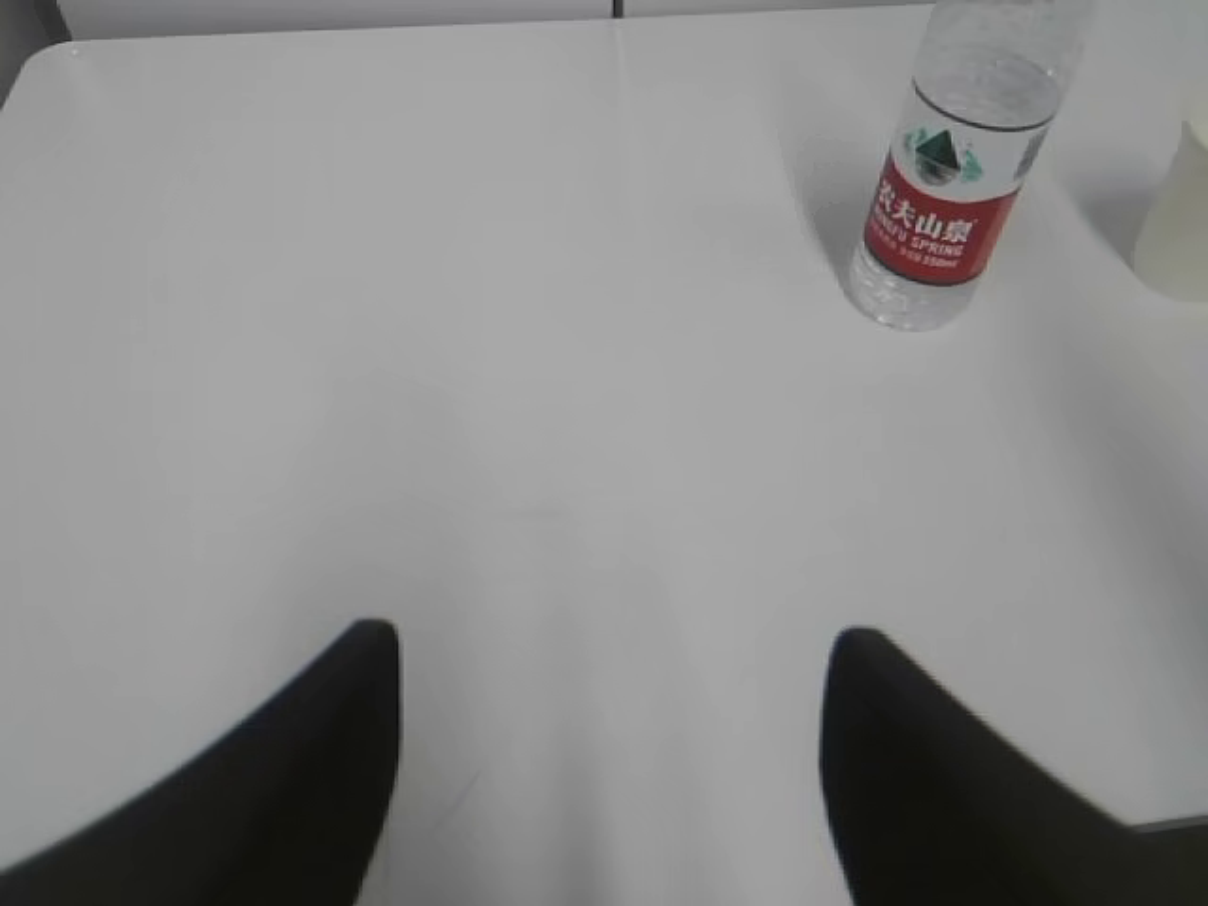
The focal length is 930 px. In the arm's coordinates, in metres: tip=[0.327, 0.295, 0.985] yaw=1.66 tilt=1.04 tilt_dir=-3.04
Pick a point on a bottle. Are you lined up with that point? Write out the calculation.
Bottle: at (948, 180)
Spot straight below the gripper: below the image
Gap right in the image ≈ 0.138 m
Gap up in the image ≈ 0.280 m
Image right, in the arm's axes = (cos(yaw), sin(yaw)) = (cos(1.66), sin(1.66)) = (-0.089, 0.996)
Image up, in the arm's axes = (-sin(yaw), cos(yaw)) = (-0.996, -0.089)
Move = gap right · image right + gap up · image up = 0.138 · (-0.089, 0.996) + 0.280 · (-0.996, -0.089) = (-0.291, 0.113) m
New position = tip + move = (0.327, 0.295) + (-0.291, 0.113) = (0.036, 0.408) m
Length of the move = √((-0.291)² + 0.113²) = 0.312 m
Lined up (within 0.02 m)? 0.312 ≥ 0.02, so no
